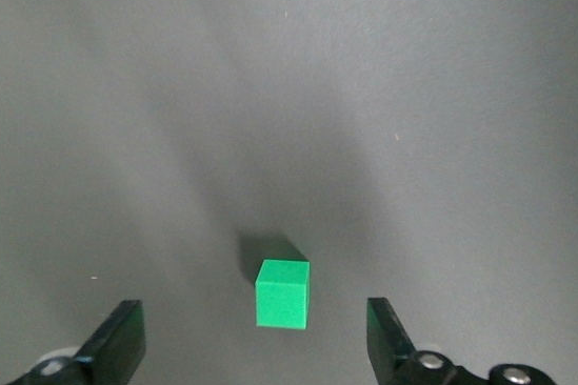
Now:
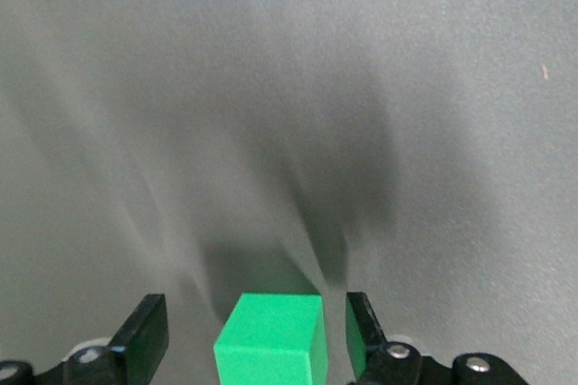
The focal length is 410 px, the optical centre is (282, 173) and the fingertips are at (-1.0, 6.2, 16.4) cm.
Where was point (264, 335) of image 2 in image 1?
[280, 277]
